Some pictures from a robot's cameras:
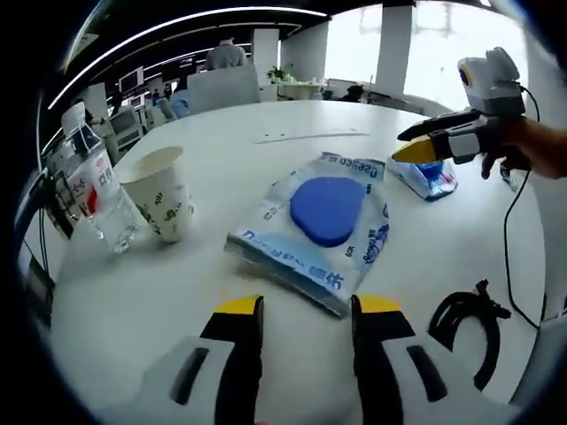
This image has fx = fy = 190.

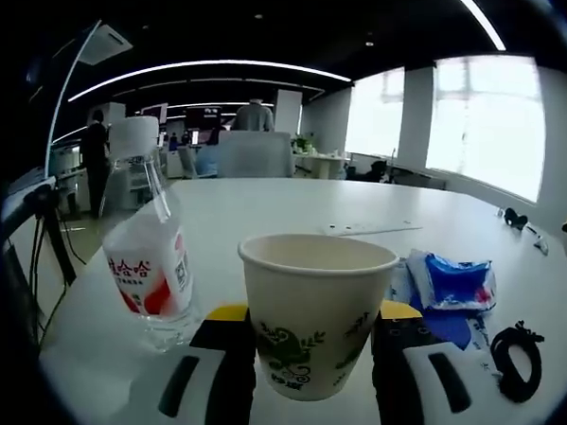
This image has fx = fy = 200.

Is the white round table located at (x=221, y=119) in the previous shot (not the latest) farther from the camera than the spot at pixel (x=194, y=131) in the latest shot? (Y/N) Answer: N
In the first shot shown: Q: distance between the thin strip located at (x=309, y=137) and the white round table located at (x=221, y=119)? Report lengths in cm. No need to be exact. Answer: 36 cm
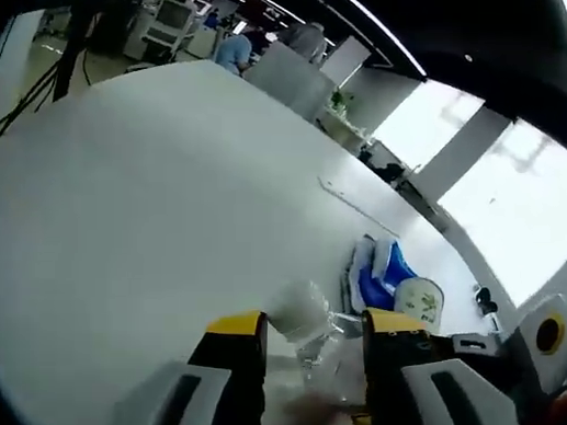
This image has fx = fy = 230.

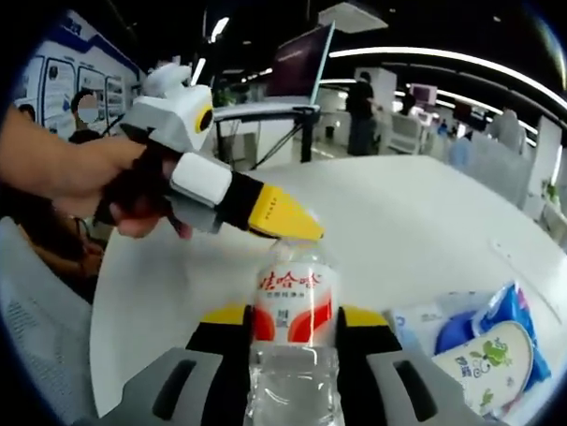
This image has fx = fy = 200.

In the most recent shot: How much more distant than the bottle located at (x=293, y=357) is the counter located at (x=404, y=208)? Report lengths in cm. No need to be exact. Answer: 24 cm
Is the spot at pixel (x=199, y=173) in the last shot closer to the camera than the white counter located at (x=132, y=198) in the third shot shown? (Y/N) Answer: Y
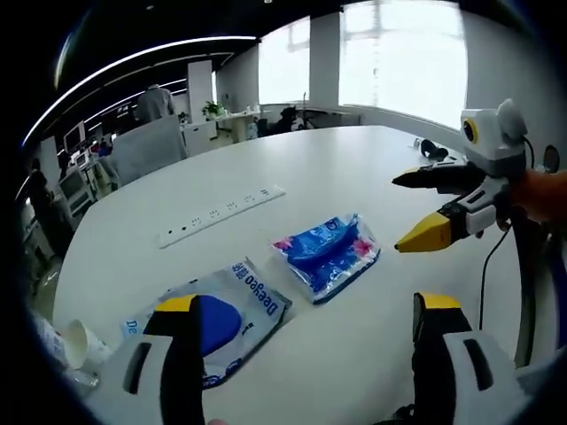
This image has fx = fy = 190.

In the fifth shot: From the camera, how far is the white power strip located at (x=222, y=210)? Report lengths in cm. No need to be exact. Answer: 37 cm
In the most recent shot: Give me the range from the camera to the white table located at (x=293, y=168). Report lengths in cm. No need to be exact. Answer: 54 cm
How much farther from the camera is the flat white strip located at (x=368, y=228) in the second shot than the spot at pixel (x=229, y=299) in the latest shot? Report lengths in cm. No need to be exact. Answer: 21 cm
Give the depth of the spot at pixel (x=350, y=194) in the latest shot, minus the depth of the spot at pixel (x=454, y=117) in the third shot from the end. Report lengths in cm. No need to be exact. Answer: -223 cm
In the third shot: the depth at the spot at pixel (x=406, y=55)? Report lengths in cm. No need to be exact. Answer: 314 cm
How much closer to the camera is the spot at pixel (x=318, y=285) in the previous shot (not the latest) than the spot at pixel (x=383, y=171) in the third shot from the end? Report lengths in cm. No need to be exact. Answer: 242 cm
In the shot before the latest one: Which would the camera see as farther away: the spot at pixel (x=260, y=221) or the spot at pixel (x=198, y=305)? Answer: The spot at pixel (x=198, y=305)
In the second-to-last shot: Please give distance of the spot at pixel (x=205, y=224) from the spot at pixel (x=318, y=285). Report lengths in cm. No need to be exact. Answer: 8 cm
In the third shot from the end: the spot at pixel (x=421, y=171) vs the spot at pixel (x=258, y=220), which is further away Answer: The spot at pixel (x=421, y=171)
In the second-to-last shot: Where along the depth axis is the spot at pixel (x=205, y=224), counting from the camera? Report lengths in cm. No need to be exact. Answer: 12 cm
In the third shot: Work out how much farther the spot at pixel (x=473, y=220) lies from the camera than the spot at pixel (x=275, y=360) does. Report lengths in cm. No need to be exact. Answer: 185 cm
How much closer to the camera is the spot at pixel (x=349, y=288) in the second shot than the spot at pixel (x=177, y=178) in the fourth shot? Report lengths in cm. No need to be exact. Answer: 4 cm
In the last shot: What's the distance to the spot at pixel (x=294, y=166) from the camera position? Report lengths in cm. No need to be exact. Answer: 56 cm
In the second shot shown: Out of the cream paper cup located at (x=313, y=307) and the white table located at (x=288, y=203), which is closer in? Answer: The cream paper cup
